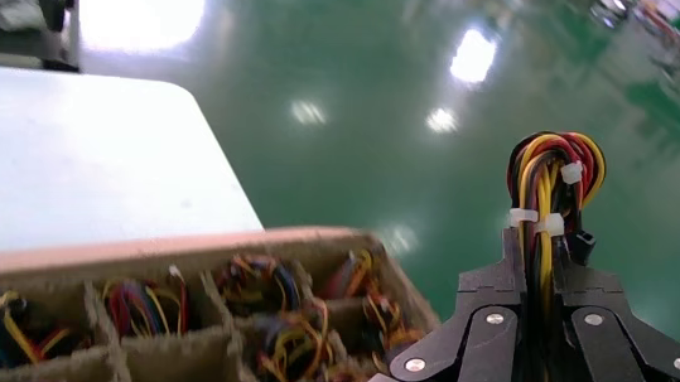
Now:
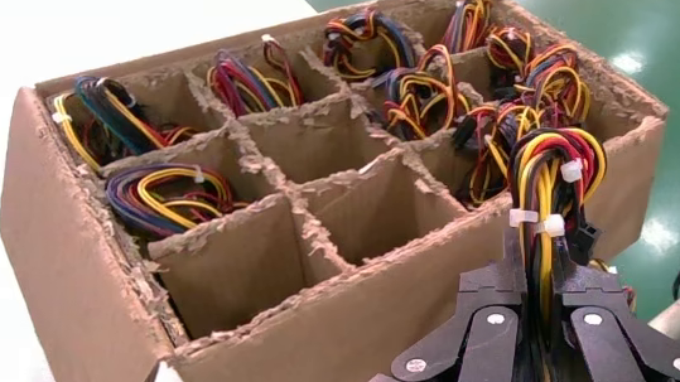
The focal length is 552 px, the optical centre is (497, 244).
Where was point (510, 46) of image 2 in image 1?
[381, 313]
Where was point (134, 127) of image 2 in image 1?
[14, 343]
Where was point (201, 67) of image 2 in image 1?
[101, 280]
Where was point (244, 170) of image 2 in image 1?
out of view
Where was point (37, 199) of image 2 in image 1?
out of view
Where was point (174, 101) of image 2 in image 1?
[64, 305]
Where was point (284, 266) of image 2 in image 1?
out of view
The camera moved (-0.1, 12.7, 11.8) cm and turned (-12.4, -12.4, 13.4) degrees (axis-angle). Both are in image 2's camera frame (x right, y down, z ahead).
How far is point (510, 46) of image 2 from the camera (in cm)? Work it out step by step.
Match in image 1: (381, 313)
Lens distortion: small
Without the rotation = (381, 313) rotated by (12.4, 12.4, -13.4) degrees = (507, 204)
Disparity in y = 204 - 46 = 158 px
Pixels from centre = 204 - 244 = -40 px
Depth = (focal length · move down - pixels from centre · move ahead) / disparity = (552 · 12.7 - (-40) · 11.8) / 158 = (7010.4 - (-472)) / 158 = 7482.4 / 158 = 47.4 cm
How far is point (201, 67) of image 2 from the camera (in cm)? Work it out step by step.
Match in image 1: (101, 280)
Lens distortion: small
Without the rotation = (101, 280) rotated by (12.4, 12.4, -13.4) degrees = (264, 231)
Disparity in y = 231 - 67 = 164 px
Pixels from centre = 231 - 244 = -13 px
Depth = (focal length · move down - pixels from centre · move ahead) / disparity = (552 · 12.7 - (-13) · 11.8) / 164 = (7010.4 - (-153.4)) / 164 = 7163.8 / 164 = 43.7 cm
